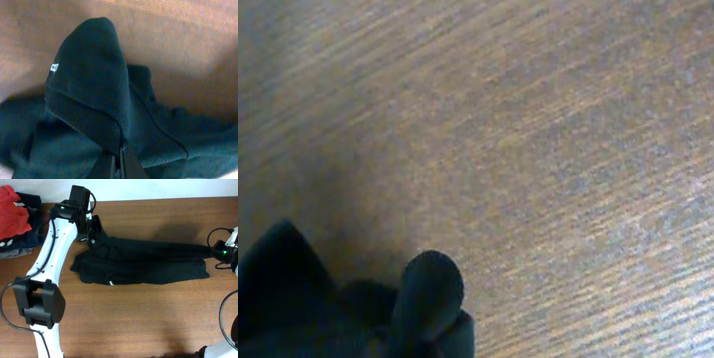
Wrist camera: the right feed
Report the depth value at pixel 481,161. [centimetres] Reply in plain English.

18.4 centimetres, roughly.

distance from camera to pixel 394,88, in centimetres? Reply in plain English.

About 19.3 centimetres from the camera.

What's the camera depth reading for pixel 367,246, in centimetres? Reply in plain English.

Maybe 18.5 centimetres.

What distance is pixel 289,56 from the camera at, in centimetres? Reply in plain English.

Approximately 20.1 centimetres.

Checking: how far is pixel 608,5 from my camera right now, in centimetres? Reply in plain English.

Maybe 18.7 centimetres.

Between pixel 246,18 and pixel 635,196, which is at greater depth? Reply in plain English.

Pixel 246,18 is further away.

